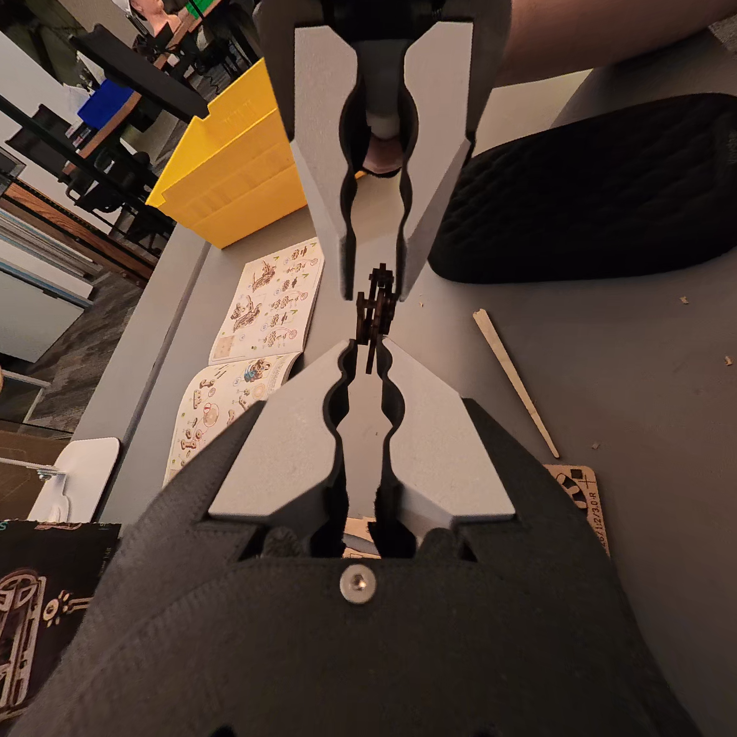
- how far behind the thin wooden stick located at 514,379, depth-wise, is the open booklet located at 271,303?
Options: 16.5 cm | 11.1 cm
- 16.5 cm
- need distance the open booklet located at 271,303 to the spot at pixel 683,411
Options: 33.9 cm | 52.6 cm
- 33.9 cm
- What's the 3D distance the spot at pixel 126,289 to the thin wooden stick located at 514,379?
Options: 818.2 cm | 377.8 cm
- 377.8 cm
